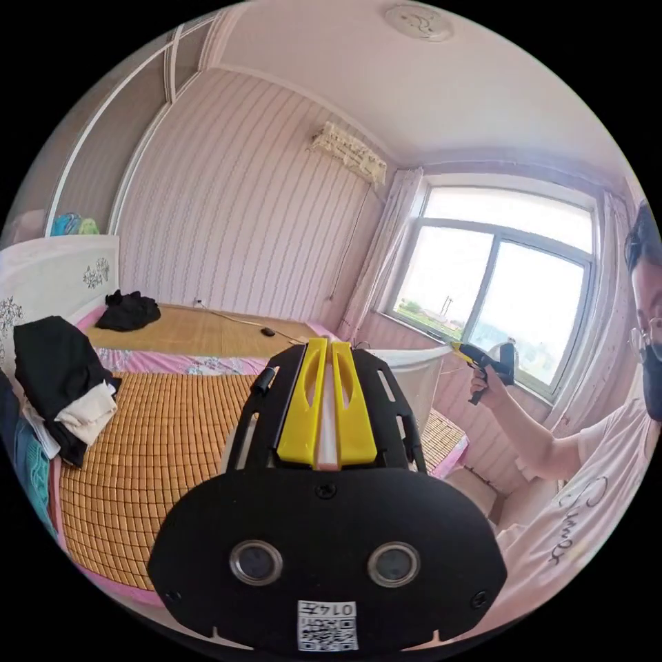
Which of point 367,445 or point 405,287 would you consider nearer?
point 367,445

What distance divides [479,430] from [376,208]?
2.838 metres

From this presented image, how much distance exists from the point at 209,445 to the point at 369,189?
116.55 inches

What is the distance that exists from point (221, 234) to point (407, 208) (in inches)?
88.30

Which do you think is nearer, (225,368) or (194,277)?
(225,368)

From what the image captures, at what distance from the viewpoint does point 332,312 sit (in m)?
2.555

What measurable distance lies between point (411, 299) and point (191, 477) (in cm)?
266.1

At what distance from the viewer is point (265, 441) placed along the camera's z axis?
62mm

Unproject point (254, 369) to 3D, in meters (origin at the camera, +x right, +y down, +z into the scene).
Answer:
(-0.467, 0.194, 1.099)

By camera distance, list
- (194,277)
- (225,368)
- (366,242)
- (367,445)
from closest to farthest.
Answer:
(367,445), (225,368), (194,277), (366,242)

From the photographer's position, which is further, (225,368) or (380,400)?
(225,368)

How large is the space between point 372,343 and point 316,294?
95.7cm

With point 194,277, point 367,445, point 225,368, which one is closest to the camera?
point 367,445

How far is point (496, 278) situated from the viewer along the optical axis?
1608mm

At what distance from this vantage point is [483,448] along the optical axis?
1.229m

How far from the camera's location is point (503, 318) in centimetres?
154.8

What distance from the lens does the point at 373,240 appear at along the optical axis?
95.99 inches

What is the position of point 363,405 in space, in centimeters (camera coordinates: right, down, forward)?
(1.3, 2.8, 7.8)

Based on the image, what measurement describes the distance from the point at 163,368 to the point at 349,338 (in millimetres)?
2089

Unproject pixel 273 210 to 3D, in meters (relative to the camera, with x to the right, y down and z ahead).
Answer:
(-0.608, -1.291, 1.683)

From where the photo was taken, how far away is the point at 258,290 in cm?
195.2

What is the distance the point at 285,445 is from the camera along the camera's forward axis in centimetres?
6.2

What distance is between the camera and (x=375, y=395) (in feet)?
0.271
